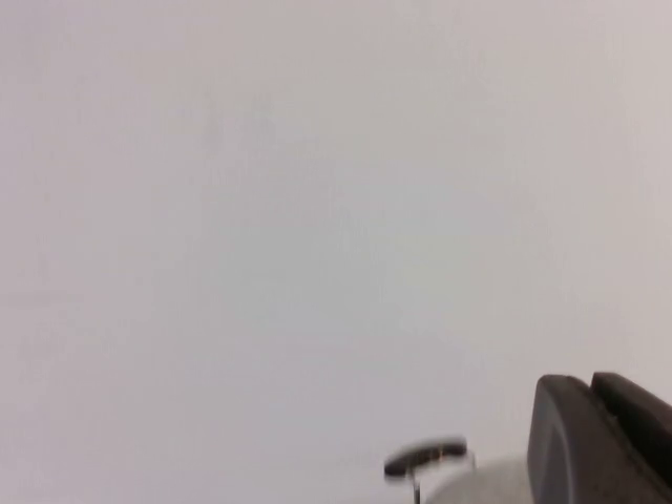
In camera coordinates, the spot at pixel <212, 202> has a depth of 514 millimetres.
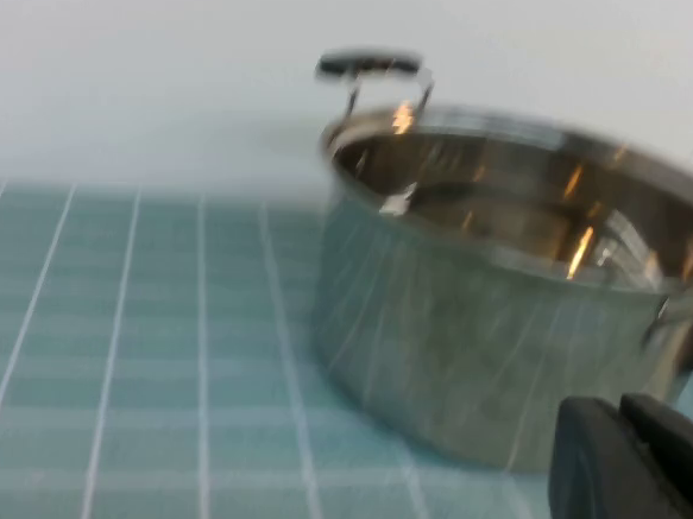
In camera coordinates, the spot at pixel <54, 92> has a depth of 552 millimetres.
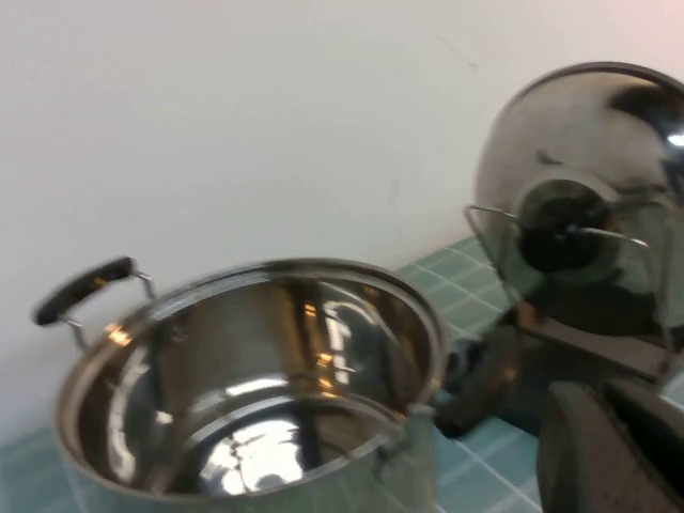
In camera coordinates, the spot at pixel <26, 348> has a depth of 556 millimetres.
